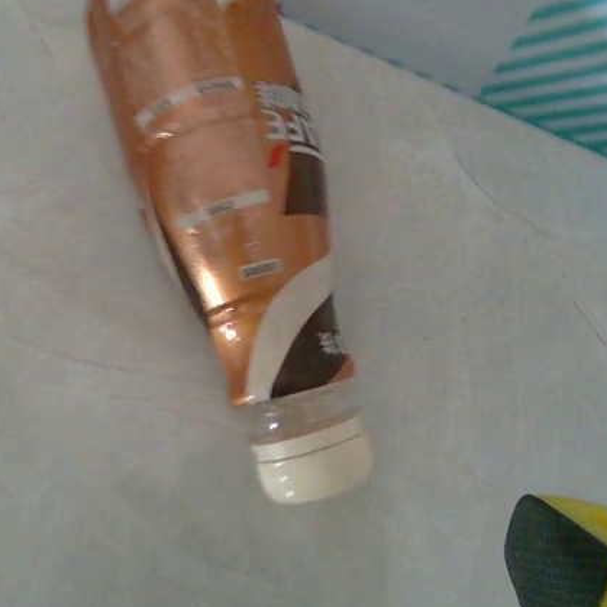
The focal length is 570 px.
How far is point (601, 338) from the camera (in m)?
0.19
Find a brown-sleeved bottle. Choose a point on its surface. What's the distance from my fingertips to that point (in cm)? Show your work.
Where the fingertips would meet: pixel (228, 529), depth ≈ 9.3 cm
Brown-sleeved bottle: pixel (226, 183), depth ≈ 14.6 cm
Ahead = object depth - fingertip depth = 14.6 - 9.3 = 5.3 cm
Right of the fingertips ≈ 0.0 cm
Down from the fingertips ≈ -6.9 cm
Total distance = √(ahead² + right² + down²) = √(5.3² + 0.0² + (-6.9)²) = 8.7 cm
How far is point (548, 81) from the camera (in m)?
0.20
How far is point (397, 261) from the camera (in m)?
0.20
